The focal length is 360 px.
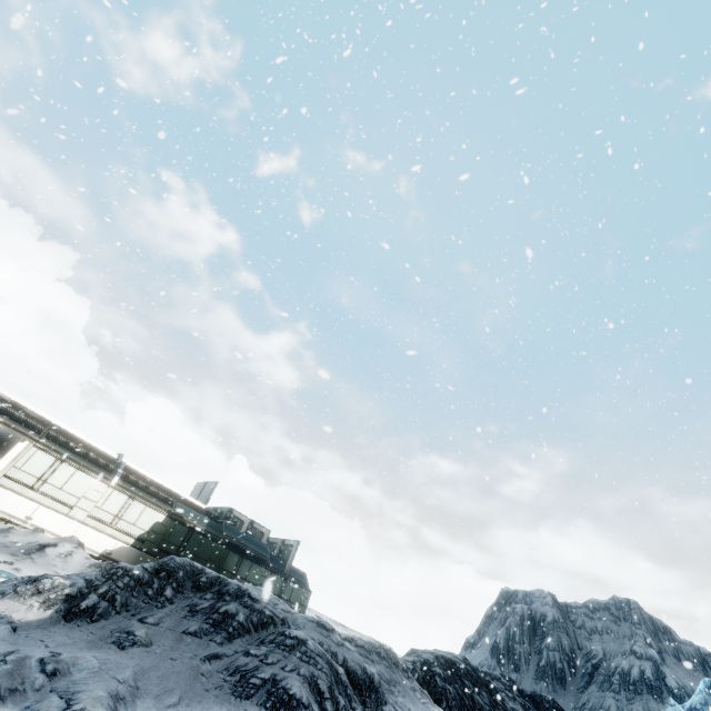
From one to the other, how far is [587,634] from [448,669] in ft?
76.5

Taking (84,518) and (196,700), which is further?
(84,518)

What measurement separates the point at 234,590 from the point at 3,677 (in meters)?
3.23

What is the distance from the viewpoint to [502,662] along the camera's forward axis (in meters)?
27.1

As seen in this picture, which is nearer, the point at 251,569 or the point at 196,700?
the point at 196,700

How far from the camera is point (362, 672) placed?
4.96 m

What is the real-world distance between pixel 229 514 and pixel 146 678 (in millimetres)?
21492

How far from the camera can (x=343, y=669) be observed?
4801mm

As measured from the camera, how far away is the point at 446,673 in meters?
13.0

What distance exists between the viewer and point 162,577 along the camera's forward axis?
5.25m

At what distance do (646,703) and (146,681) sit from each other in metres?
30.4

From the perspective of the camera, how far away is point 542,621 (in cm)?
2870

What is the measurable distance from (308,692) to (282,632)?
990mm

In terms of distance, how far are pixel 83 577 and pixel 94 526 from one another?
14.7 m

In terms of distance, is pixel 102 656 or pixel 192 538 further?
pixel 192 538

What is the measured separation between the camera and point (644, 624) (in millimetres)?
28281

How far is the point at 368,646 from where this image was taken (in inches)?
275

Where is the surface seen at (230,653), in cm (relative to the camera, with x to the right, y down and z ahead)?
(-151, 361, 430)

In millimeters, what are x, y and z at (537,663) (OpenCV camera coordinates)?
(13444, 22818, 26312)

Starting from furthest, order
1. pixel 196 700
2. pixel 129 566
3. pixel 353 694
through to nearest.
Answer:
pixel 129 566 > pixel 353 694 > pixel 196 700

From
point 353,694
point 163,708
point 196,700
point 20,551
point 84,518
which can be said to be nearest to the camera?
point 163,708

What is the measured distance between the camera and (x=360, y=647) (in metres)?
6.64

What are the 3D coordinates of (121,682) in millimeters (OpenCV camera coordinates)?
(-2088, 2921, 3174)
